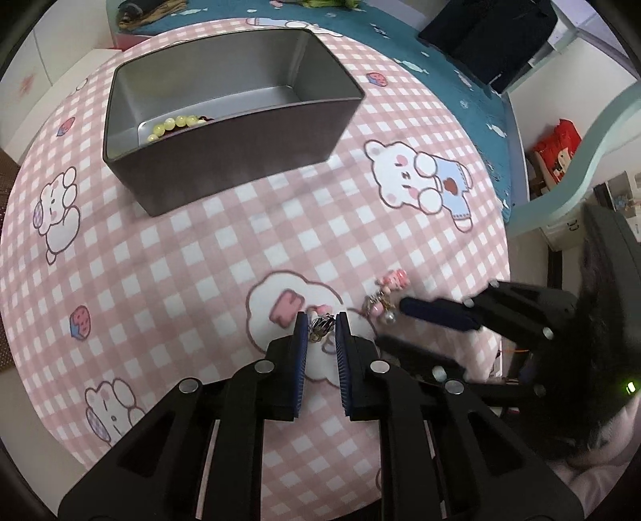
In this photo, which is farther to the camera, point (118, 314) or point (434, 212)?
point (434, 212)

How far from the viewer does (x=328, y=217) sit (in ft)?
0.56

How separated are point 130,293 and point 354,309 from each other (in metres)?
0.15

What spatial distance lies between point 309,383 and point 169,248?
12.3cm

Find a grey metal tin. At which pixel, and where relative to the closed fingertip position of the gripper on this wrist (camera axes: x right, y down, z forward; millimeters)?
(224, 108), offset (-78, -158, 33)

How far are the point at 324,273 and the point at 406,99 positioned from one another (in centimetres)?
22.9

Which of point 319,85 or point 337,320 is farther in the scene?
point 319,85

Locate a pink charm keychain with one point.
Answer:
[322,324]

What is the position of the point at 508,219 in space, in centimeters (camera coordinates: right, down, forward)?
(63.7, -13.0, 64.9)

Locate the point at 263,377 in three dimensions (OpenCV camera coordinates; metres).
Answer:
(-0.019, 0.040, 0.073)

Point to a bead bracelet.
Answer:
(176, 122)

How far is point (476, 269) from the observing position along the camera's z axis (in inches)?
8.02

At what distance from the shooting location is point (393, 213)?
0.19 m

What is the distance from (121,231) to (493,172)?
98.5 centimetres

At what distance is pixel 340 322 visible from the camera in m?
0.11

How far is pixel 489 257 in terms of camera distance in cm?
21.4

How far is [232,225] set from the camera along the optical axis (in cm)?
14.9

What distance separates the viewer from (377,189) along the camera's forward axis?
18.7cm

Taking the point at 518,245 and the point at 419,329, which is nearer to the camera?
the point at 419,329

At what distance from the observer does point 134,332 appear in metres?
0.12
